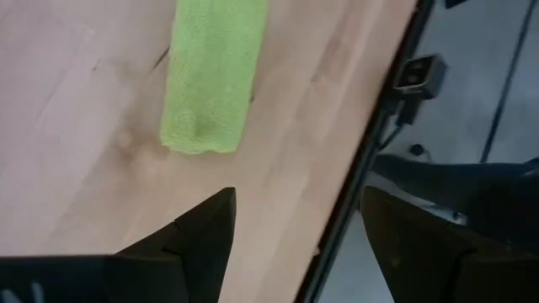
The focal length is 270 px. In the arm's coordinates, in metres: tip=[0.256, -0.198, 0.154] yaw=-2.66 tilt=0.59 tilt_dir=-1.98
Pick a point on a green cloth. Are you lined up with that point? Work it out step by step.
Green cloth: at (217, 30)
Where the gripper would land: (203, 176)
Offset right in the image ≈ 0.007 m
Offset up in the image ≈ 0.130 m
Image right, in the arm's axes = (cos(yaw), sin(yaw)) = (cos(-2.66), sin(-2.66)) = (-0.886, -0.463)
Image up, in the arm's axes = (-sin(yaw), cos(yaw)) = (0.463, -0.886)
Move = offset right × image right + offset up × image up = 0.007 × (-0.886, -0.463) + 0.130 × (0.463, -0.886) = (0.054, -0.118) m
Goal = tip + move = (0.256, -0.198) + (0.054, -0.118) = (0.310, -0.316) m
Length of the move = √(0.054² + (-0.118)²) = 0.130 m
Lined up (within 0.02 m)? 0.130 ≥ 0.02, so no
